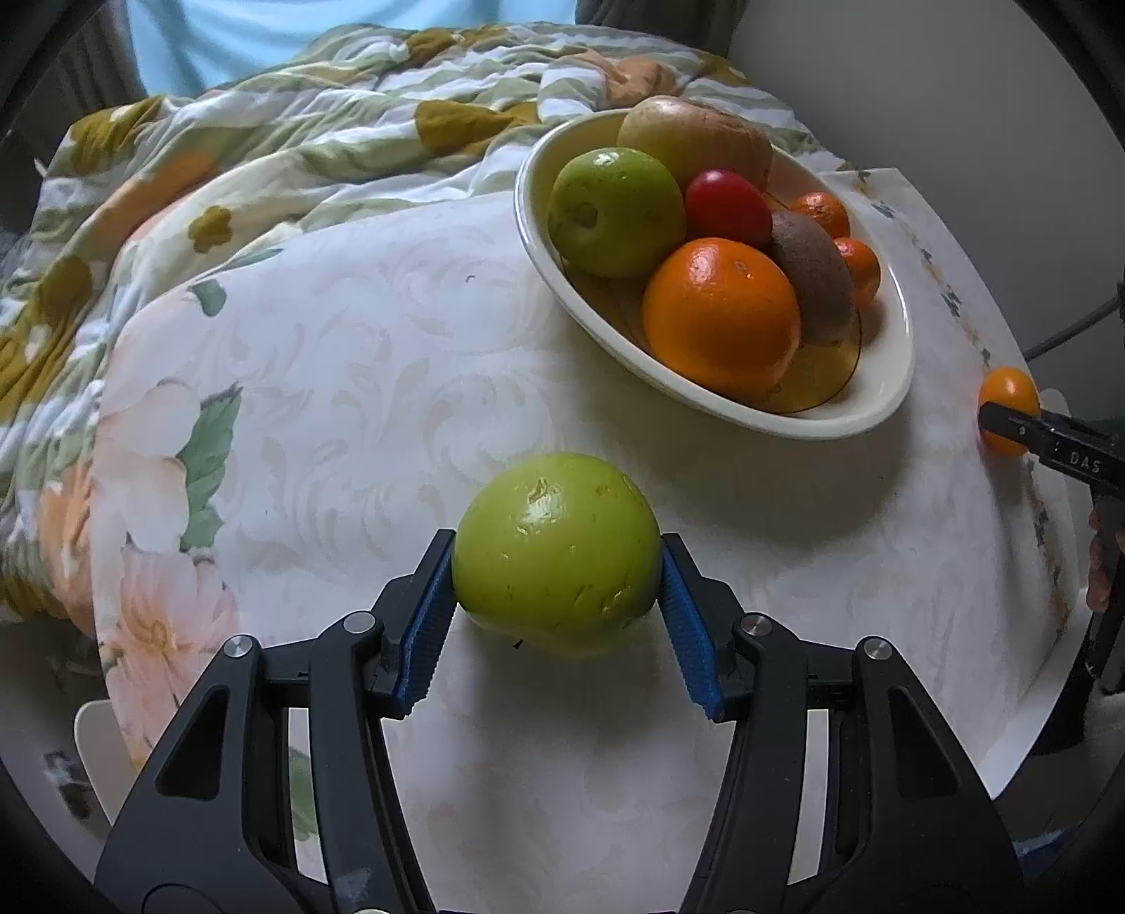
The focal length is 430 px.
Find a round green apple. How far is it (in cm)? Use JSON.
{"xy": [615, 211], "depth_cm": 13.3}
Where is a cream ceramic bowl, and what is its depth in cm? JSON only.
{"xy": [872, 394], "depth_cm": 14.7}
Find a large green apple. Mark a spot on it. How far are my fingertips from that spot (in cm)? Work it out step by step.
Where the fingertips would meet: at (559, 543), depth ≈ 13.1 cm
Large green apple: at (556, 547), depth ≈ 8.8 cm
Forward = object depth − fingertip depth = 8.8 − 13.1 = -4.3 cm
Right of the fingertips ≈ -0.1 cm
Down from the fingertips ≈ -1.0 cm
Straight-line distance = √(forward² + right² + down²) = √((-4.3)² + (-0.1)² + (-1.0)²) = 4.4 cm
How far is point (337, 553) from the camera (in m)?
0.128
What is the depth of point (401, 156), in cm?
44.8
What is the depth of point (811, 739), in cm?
11.6
